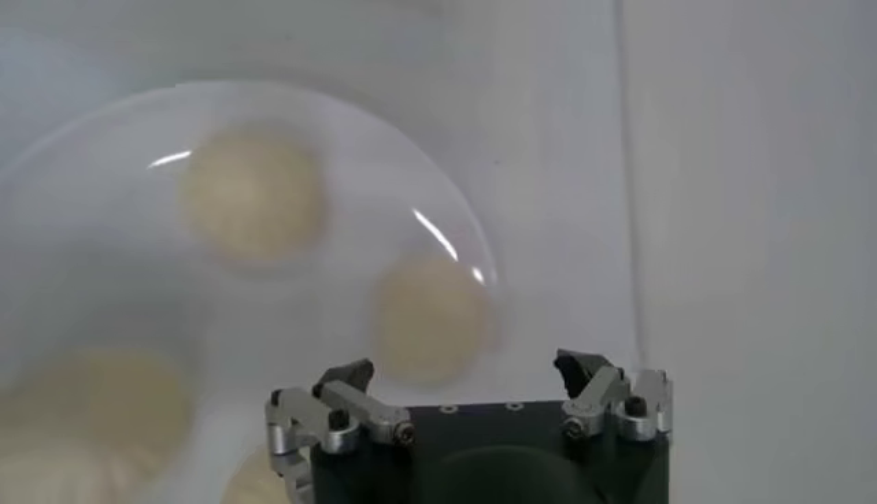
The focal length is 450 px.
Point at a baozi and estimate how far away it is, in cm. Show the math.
Position in the image: (432, 318)
Edges: (431, 255), (431, 386)
Apparent size = 386 - 255 = 131 px
True size ≈ 9.7 cm
Depth = focal length × true size / apparent size = 450 × 9.7 / 131 = 33.3 cm
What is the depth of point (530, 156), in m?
0.411
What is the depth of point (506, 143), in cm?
40.0
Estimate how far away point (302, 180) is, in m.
0.306
